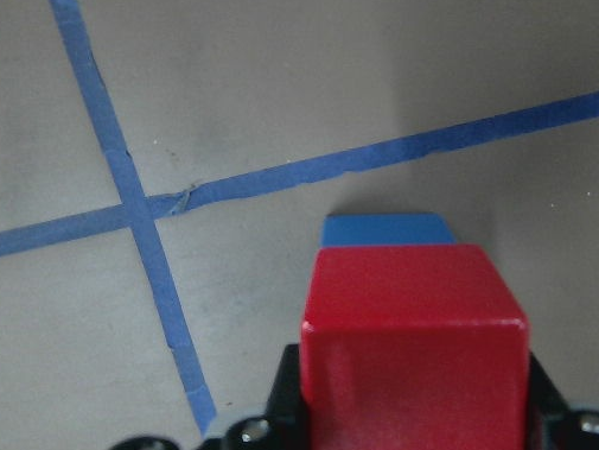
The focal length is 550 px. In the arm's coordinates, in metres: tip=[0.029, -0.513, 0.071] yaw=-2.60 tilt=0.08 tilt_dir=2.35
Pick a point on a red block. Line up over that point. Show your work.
Red block: pixel (416, 357)
Where the gripper would land: (389, 281)
Offset right in the picture ≈ -0.002 m
Offset up in the picture ≈ 0.027 m (measured parallel to the ground, though from here the point appears below the landing spot)
Picture right, in the arm's axes = (cos(yaw), sin(yaw)) = (cos(-2.60), sin(-2.60)) = (-0.857, -0.516)
Picture up, in the arm's axes = (-sin(yaw), cos(yaw)) = (0.516, -0.857)
Move = offset right * picture right + offset up * picture up = -0.002 * (-0.857, -0.516) + 0.027 * (0.516, -0.857) = (0.016, -0.022) m
Target = tip + move = (0.029, -0.513) + (0.016, -0.022) = (0.045, -0.535) m
Distance to move = sqrt(0.016^2 + (-0.022)^2) = 0.027 m
Lined up before moving (within 0.02 m)? 0.027 >= 0.02, so no
